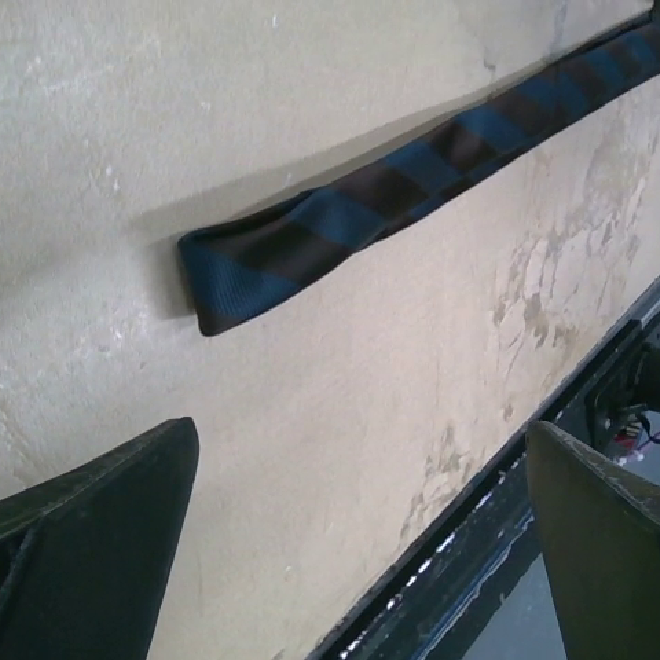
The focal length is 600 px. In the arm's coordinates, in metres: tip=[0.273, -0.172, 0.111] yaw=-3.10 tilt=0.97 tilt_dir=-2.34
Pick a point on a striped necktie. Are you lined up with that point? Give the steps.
Striped necktie: at (257, 257)
Going straight down, the gripper lands at: (158, 352)
Gap right in the picture ~ 0.027 m
Gap up in the picture ~ 0.034 m
Picture right, in the arm's axes = (cos(yaw), sin(yaw)) = (cos(-3.10), sin(-3.10)) = (-0.999, -0.042)
Picture up, in the arm's axes = (-sin(yaw), cos(yaw)) = (0.042, -0.999)
Move = gap right * picture right + gap up * picture up = 0.027 * (-0.999, -0.042) + 0.034 * (0.042, -0.999) = (-0.026, -0.035) m
New position = tip + move = (0.273, -0.172) + (-0.026, -0.035) = (0.247, -0.207) m
Distance to move = sqrt((-0.026)**2 + (-0.035)**2) = 0.044 m
Lined up (within 0.02 m)? 0.044 >= 0.02, so no
